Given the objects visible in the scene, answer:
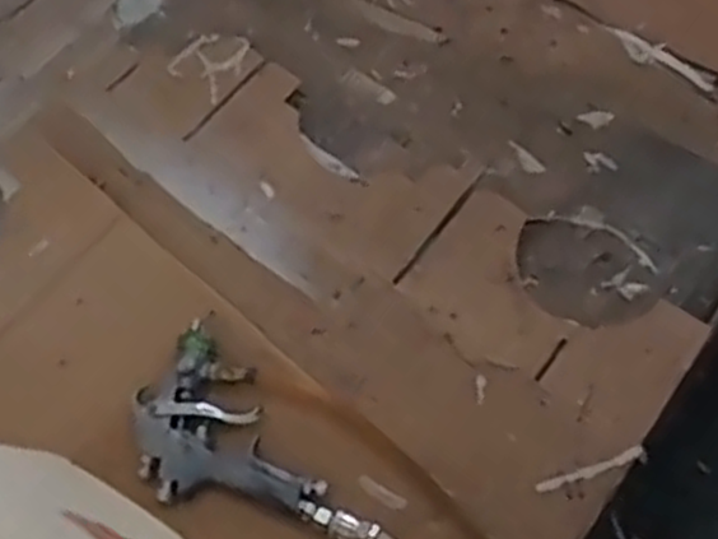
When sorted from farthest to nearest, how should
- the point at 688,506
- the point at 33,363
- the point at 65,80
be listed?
the point at 688,506, the point at 65,80, the point at 33,363

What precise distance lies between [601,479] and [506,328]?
0.14 metres

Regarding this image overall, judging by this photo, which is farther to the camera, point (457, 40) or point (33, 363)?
point (457, 40)

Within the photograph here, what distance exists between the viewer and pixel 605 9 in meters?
1.07

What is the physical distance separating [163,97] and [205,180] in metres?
0.10

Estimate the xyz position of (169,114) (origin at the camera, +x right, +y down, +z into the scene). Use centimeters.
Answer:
(-17.6, -14.4, 92.5)

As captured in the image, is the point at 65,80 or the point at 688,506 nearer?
the point at 65,80

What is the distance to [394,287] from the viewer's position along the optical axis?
82.7 cm

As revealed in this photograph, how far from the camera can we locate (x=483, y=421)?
0.78 m

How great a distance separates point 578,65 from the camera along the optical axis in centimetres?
94.6

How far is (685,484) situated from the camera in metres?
1.44

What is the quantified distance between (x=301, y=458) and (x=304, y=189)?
0.813ft

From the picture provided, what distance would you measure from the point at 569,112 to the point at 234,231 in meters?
0.33

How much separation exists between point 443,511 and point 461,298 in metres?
0.17

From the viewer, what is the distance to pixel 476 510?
750 mm

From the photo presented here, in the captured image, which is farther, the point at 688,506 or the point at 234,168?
the point at 688,506

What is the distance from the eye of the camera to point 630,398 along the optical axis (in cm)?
77.3

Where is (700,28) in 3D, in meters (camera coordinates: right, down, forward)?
(0.357, -0.251, 1.020)

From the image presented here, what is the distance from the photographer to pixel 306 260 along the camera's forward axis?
855 mm

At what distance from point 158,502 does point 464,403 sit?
247 mm

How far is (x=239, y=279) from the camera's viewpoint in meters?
0.85

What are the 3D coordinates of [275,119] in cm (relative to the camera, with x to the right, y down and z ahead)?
(-7.8, -14.0, 92.7)

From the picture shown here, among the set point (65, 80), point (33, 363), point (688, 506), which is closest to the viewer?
point (33, 363)
